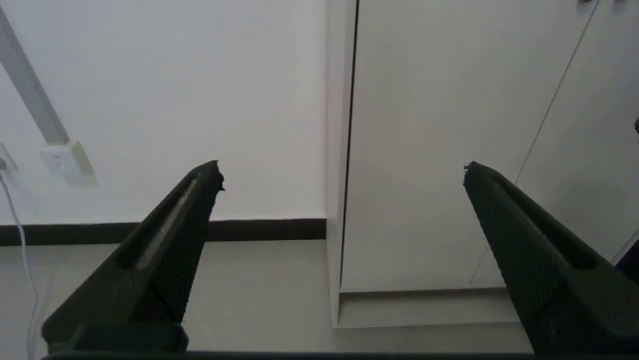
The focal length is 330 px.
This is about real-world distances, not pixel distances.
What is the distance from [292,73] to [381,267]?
0.363 m

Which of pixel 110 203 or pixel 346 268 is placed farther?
pixel 110 203

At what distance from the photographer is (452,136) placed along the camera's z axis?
14.96 inches

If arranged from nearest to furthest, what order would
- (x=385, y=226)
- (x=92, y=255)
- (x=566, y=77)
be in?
1. (x=566, y=77)
2. (x=385, y=226)
3. (x=92, y=255)

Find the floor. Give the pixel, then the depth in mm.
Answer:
[261, 290], 683 mm

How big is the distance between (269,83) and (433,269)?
1.398 feet

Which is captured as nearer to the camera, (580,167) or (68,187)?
(580,167)

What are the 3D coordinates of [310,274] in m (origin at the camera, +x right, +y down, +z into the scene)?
(-0.018, 0.198, 0.710)

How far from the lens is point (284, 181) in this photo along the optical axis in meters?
0.692

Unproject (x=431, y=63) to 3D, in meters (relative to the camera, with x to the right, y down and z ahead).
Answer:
(0.116, -0.123, 0.329)

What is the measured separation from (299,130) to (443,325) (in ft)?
1.582

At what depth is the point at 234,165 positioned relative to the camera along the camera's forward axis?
26.18 inches

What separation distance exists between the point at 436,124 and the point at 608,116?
0.665ft

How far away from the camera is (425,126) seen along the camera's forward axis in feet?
1.211

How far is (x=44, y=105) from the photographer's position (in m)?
0.569

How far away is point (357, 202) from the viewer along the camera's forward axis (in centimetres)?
42.6

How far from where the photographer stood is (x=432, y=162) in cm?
40.0

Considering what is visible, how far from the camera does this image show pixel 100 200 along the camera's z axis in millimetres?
694
